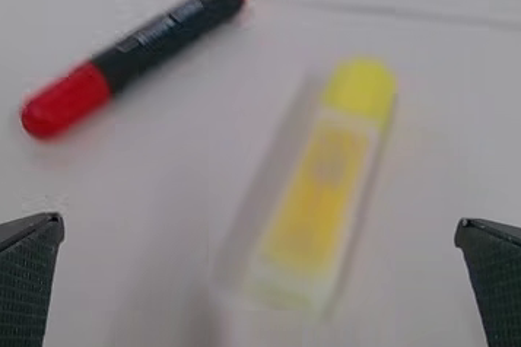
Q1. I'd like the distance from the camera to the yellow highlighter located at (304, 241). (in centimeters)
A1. 16.6 cm

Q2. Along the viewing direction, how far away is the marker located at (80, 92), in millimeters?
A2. 204 mm

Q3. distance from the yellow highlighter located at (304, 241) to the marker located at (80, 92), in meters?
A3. 0.096 m

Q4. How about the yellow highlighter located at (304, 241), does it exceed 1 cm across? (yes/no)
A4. Yes

